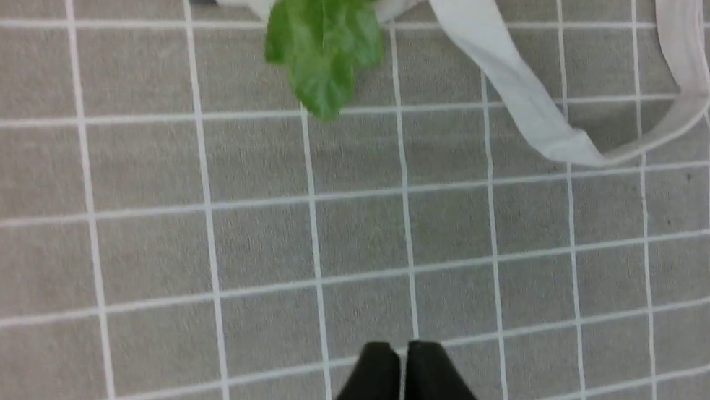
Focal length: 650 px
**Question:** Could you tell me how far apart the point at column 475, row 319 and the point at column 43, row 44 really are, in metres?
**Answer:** 0.237 metres

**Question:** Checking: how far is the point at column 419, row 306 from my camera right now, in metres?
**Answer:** 0.328 metres

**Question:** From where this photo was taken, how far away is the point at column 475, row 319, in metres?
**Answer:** 0.336 metres

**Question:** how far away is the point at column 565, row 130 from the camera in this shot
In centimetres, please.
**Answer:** 31.6 centimetres

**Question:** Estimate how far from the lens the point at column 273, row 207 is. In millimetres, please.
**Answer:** 310 millimetres

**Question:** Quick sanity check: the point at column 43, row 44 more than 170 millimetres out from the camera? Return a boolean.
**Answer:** true

